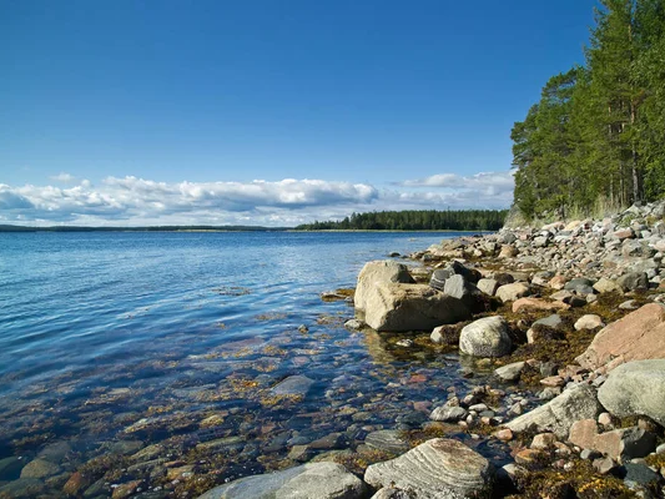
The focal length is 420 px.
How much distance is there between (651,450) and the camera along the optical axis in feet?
14.9

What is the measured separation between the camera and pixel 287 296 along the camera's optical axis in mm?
20368

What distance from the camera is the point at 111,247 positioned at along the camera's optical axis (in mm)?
71465

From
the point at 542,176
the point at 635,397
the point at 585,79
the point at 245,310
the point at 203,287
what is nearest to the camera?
the point at 635,397

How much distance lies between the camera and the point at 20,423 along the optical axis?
714cm

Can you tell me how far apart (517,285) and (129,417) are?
39.4ft

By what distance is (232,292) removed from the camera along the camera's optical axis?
21.9 meters

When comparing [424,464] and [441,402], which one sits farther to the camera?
[441,402]

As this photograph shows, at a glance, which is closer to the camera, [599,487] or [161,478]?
[599,487]

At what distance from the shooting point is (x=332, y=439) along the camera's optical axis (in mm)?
5961

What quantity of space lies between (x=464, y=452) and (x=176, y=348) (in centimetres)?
882

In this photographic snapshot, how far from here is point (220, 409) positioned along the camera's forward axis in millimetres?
7199

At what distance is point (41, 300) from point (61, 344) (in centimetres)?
923

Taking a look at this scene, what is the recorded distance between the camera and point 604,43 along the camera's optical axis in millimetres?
31715

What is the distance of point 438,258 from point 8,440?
3183 centimetres

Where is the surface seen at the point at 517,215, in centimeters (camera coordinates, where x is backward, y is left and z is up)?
(-7442, -3295, 611)

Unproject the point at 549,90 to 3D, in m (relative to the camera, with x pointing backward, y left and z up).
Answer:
(-57.22, -29.87, 21.86)

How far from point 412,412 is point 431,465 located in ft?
7.16

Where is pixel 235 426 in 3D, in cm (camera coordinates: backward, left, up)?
(-657, 148, -271)

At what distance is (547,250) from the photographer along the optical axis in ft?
88.5

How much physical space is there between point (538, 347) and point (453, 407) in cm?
364

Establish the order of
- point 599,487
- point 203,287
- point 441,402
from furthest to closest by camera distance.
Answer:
point 203,287, point 441,402, point 599,487
